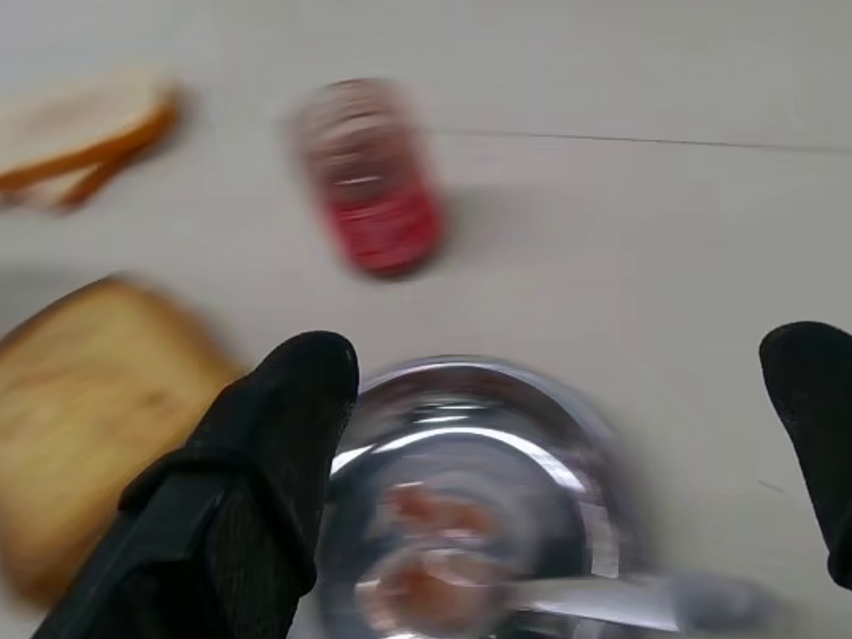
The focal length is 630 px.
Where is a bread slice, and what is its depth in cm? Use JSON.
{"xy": [53, 132], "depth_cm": 40.3}
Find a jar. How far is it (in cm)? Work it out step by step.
Location: (367, 175)
Edges: (338, 83), (400, 273)
Apparent size = sqrt((400 - 338)**2 + (273 - 83)**2) = 200 px
Real size ~ 9.0 cm
Distance = focal length * real size / apparent size = 630 * 9.0 / 200 = 28.4 cm
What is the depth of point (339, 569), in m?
0.222
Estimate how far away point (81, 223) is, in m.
0.377
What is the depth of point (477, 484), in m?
0.229
